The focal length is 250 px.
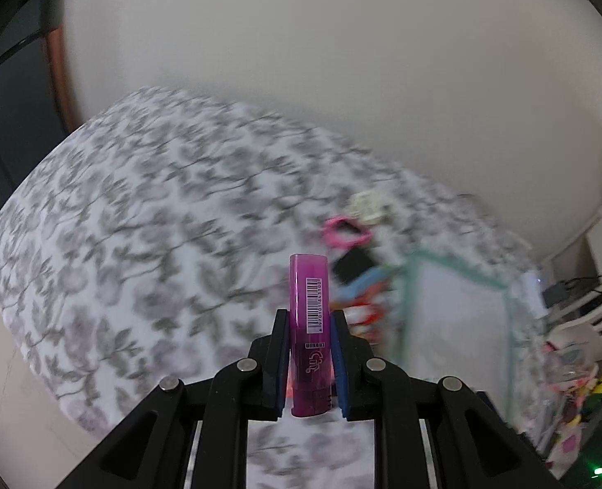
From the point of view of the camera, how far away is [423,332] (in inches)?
12.09

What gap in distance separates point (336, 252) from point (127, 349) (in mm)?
308

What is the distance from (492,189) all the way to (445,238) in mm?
239

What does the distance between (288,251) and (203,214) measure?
0.136m

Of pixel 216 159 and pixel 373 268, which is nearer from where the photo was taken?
pixel 373 268

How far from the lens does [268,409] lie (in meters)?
0.062

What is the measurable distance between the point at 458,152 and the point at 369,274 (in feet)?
1.288

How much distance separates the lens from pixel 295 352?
0.110m

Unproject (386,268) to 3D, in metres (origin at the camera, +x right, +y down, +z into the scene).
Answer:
(0.125, 0.035, 0.356)

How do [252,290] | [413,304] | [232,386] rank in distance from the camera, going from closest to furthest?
[232,386]
[252,290]
[413,304]

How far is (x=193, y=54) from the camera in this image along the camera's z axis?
0.491 meters

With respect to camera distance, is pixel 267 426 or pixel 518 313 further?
pixel 518 313

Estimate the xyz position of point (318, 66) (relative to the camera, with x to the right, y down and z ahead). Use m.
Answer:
(0.034, -0.383, 0.443)

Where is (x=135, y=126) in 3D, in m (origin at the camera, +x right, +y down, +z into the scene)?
(-0.381, -0.276, 0.445)

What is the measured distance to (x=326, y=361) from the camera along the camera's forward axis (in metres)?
0.109

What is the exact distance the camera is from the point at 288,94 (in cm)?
51.6

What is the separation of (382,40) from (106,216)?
58.4 cm

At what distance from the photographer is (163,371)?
9.02 inches

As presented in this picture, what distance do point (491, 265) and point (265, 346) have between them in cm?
51.0

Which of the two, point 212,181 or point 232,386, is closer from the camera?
point 232,386

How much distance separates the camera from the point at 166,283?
0.935ft

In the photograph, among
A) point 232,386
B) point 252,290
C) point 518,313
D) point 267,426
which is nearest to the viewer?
point 232,386

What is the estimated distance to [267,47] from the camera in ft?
1.442
